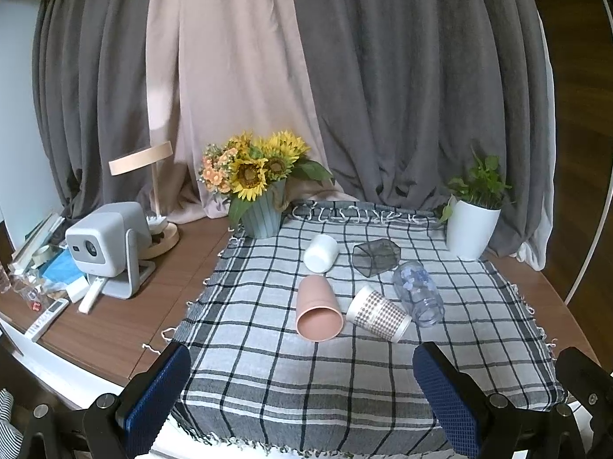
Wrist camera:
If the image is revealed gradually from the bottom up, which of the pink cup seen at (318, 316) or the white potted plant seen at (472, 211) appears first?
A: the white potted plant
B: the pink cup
B
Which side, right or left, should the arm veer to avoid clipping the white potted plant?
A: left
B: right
A
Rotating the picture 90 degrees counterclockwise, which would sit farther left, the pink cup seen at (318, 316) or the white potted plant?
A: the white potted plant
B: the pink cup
A
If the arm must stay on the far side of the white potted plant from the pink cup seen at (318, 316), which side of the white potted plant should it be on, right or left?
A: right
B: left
A
